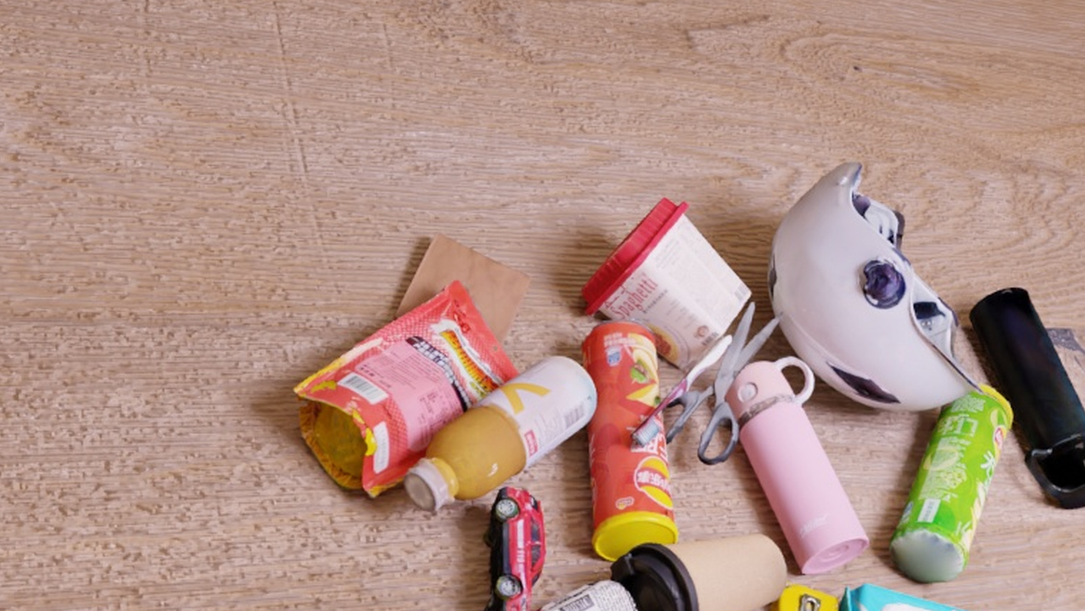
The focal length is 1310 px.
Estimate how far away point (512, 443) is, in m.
1.039
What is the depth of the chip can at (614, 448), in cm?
114.2
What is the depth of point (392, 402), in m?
1.062
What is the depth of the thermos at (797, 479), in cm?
119.3
